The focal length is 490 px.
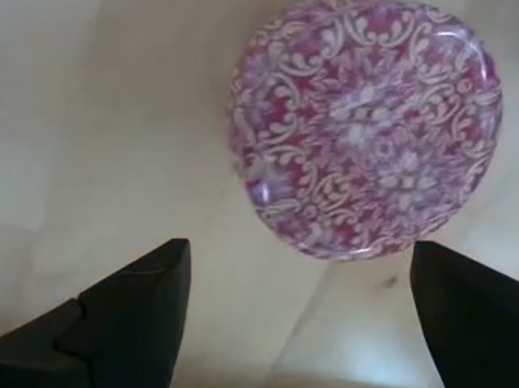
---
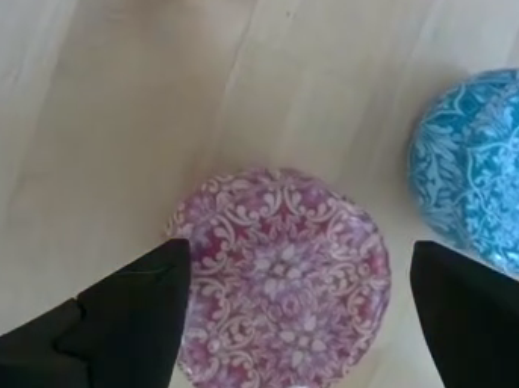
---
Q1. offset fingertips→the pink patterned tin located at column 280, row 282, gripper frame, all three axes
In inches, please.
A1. 0.2 inches to the left, 0.3 inches down and 0.1 inches forward in the gripper frame.

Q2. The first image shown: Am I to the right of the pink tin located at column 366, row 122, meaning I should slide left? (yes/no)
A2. No.

